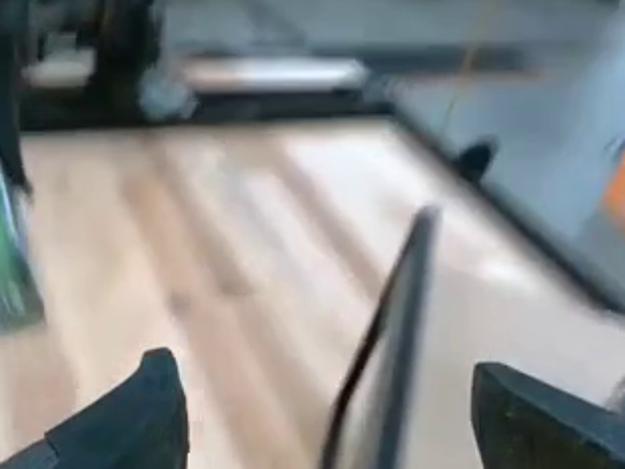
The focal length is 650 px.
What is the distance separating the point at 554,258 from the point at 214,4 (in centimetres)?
337.2

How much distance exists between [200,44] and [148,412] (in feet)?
10.917

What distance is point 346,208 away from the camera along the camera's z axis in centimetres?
69.8

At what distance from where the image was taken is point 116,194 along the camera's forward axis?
62.4cm

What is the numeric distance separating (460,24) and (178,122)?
4011mm

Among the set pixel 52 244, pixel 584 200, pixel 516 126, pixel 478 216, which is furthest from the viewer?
pixel 516 126

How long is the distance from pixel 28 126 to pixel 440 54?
345.5 centimetres

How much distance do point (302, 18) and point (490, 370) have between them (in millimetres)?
3948

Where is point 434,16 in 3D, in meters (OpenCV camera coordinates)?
(0.795, -1.433, 4.403)

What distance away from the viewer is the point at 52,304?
0.493 metres

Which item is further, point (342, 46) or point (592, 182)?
point (342, 46)

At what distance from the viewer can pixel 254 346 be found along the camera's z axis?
19.95 inches

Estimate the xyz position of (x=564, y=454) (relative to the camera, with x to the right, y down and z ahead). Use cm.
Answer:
(3.0, 2.6, 7.7)

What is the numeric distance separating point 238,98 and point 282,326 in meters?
0.386

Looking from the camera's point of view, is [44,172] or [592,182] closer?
[44,172]

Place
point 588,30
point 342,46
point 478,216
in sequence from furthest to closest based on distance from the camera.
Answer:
point 588,30, point 342,46, point 478,216

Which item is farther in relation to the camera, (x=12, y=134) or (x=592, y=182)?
(x=592, y=182)

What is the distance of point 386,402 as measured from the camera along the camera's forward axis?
0.253 m

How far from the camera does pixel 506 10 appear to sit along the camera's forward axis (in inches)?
193.02

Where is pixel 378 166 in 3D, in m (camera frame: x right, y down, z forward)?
(0.077, -0.080, 0.787)

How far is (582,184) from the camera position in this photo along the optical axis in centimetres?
292.4

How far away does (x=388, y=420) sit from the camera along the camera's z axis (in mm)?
243

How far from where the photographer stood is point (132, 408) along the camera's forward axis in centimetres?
8.2
